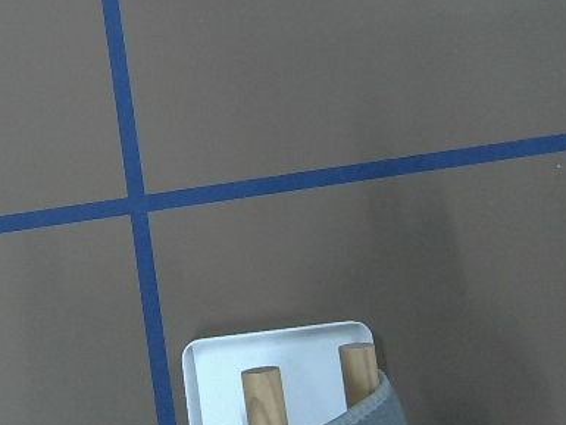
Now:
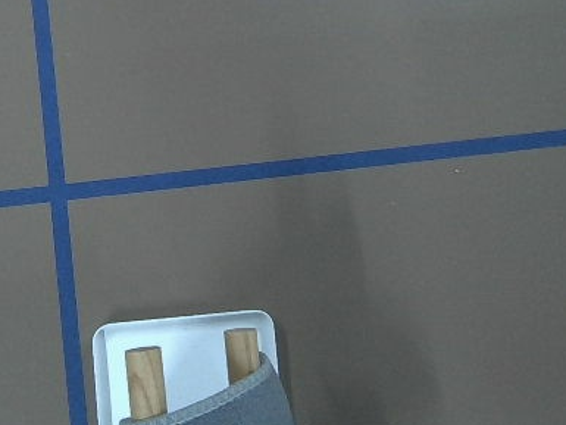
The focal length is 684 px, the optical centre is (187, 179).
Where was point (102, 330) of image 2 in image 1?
[191, 346]
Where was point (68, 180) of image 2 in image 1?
[148, 190]
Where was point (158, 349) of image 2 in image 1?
[276, 370]
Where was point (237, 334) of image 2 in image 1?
[355, 351]
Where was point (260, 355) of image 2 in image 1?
[379, 372]
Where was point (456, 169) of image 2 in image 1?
[558, 165]
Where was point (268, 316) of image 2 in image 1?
[365, 327]
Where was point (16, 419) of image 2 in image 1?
out of view
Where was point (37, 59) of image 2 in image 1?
[111, 67]
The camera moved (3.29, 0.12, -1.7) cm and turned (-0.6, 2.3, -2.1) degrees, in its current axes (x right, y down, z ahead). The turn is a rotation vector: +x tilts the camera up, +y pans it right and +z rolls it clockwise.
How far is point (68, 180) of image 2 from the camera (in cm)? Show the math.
Same point in image 1: (148, 190)
Lens distortion: small
Corrected for the turn = (148, 190) rotated by (0.6, -2.3, 2.1) degrees = (120, 181)
Shift in x = 120 - 68 = 52 px
Pixels from centre = 120 - 187 = -67 px
Depth = (focal length * move right - pixels from centre * move ahead) / shift = (684 * 3.29 - (-67) * (-1.7)) / 52 = (2250.36 - 113.9) / 52 = 2136.46 / 52 = 41.1 cm
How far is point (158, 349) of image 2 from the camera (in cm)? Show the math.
Same point in image 1: (276, 370)
Lens distortion: small
Corrected for the turn = (276, 370) rotated by (0.6, -2.3, 2.1) degrees = (241, 364)
Shift in x = 241 - 158 = 83 px
Pixels from centre = 241 - 187 = 54 px
Depth = (focal length * move right - pixels from centre * move ahead) / shift = (684 * 3.29 - 54 * (-1.7)) / 83 = (2250.36 - (-91.8)) / 83 = 2342.16 / 83 = 28.2 cm
